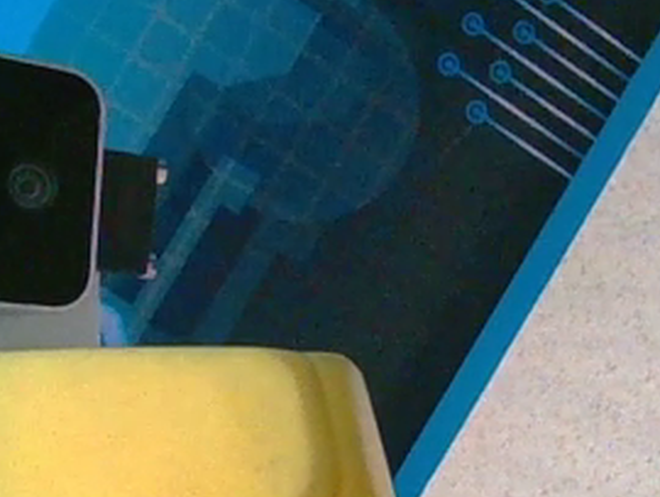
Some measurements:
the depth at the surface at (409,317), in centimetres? 78.1 cm
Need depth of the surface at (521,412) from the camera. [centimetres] 63.8 cm
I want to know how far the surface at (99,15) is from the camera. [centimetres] 71.9 cm
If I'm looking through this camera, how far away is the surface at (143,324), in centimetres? 72.2 cm
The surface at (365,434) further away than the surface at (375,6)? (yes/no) no
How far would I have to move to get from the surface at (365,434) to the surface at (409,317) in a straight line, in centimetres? 70.3 cm
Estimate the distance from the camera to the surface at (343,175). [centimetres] 76.7 cm
